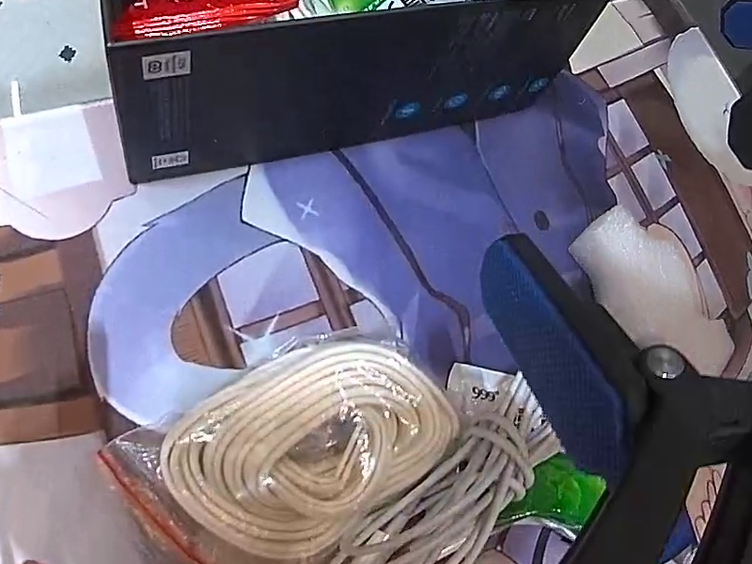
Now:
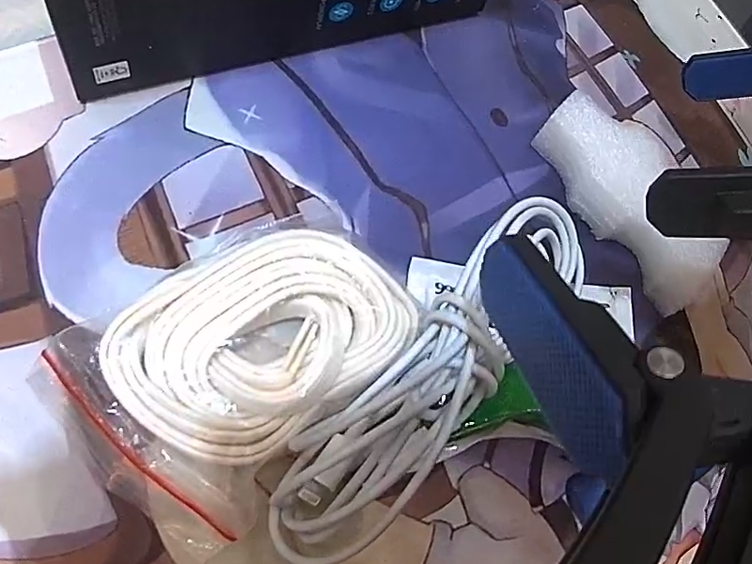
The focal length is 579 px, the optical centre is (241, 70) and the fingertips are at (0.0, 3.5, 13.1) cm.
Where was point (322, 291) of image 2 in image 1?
[374, 403]
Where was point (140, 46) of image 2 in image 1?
[206, 141]
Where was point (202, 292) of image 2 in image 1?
[261, 404]
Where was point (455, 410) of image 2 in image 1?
[492, 519]
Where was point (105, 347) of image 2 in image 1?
[166, 454]
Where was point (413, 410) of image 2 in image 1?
[449, 512]
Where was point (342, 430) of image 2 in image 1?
[384, 526]
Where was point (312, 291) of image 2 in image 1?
[365, 403]
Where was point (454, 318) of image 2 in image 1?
[492, 436]
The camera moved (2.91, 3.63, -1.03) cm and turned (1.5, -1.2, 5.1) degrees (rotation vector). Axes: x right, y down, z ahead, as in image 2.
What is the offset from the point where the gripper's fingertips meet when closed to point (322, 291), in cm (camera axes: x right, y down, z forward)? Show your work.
In image 1: (374, 403)
Lens distortion: too large to triangulate
Depth by eye ~ 15.5 cm
Right of the camera ~ 2.3 cm
Down from the camera ~ 6.3 cm
From the fingertips = (right, down, depth) - fingertips = (2.3, 6.3, 15.5) - (0.0, 3.5, 13.1) = (2.3, 2.8, 2.4) cm
Would the fingertips close on that exact spot? no
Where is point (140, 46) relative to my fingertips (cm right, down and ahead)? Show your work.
In image 1: (206, 141)
Lens distortion: small
Without the rotation = (206, 141) rotated by (-1.5, 1.2, -5.1) degrees = (225, 159)
Disparity in y = 159 - 46 = 113 px
Pixels from centre = 159 - 70 = 89 px
Depth = (focal length * move down - pixels from centre * move ahead) / disparity = (579 * 3.63 - 89 * (-1.03)) / 113 = (2101.77 - (-91.67)) / 113 = 2193.44 / 113 = 19.4 cm
Right of the camera = (x - centre x) * depth / focal length = (140 - 241) * 19.4 / 579 = -3.4 cm
Down from the camera = (y - centre y) * depth / focal length = (46 - 70) * 19.4 / 579 = -0.8 cm
From the fingertips = (right, down, depth) - fingertips = (-3.4, -0.8, 19.4) - (0.0, 3.5, 13.1) = (-3.4, -4.3, 6.3) cm
Would the fingertips close on that exact spot? no
